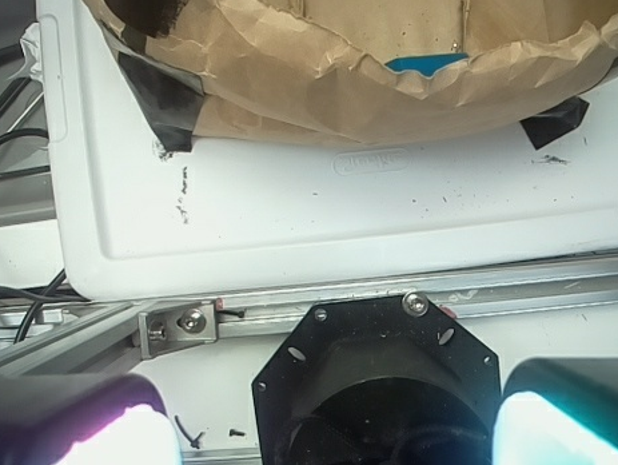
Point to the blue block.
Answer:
[425, 63]

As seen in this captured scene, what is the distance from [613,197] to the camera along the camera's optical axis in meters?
0.286

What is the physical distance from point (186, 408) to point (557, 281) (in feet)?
0.858

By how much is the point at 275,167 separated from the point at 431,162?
0.103 m

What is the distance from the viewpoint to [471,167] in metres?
0.289

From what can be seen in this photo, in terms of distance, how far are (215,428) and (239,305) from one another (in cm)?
8.3

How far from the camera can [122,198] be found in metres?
0.296

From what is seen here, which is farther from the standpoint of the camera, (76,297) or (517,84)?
(76,297)

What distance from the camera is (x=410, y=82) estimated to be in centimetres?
17.2

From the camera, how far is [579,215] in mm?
285

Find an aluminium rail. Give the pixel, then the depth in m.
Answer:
[518, 289], 0.285 m

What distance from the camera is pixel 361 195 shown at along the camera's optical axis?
291 millimetres

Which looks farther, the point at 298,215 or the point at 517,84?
the point at 298,215

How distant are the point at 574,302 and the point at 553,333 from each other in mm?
25

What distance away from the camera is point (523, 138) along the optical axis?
288mm

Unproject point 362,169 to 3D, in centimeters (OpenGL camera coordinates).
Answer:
(3.5, 4.2, -29.2)

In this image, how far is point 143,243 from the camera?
294mm

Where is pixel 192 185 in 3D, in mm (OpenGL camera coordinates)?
(-77, 32, -295)
